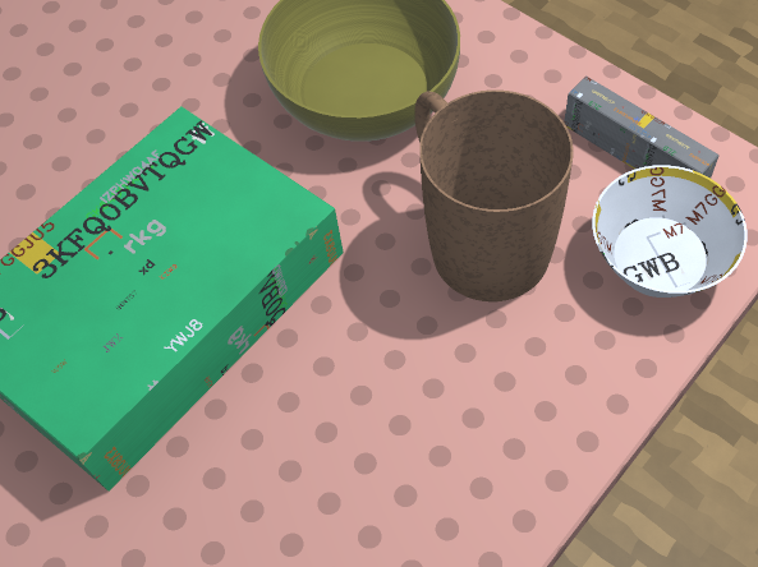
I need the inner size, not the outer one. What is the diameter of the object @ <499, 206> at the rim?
8 cm

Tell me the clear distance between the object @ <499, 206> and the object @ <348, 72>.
1 cm

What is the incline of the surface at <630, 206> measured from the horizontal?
62 deg

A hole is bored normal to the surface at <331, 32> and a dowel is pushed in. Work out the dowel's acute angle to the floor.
40 deg

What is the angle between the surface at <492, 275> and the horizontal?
87 deg

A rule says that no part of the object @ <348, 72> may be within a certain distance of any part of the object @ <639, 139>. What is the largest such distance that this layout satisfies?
8 cm

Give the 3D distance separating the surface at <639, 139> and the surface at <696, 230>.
7 cm

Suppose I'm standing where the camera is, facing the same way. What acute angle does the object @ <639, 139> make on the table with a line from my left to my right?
42 deg

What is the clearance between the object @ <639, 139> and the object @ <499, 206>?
7 cm

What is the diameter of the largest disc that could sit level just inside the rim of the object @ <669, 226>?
9 cm

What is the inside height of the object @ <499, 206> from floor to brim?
10 cm

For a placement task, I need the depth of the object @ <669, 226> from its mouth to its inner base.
3 cm

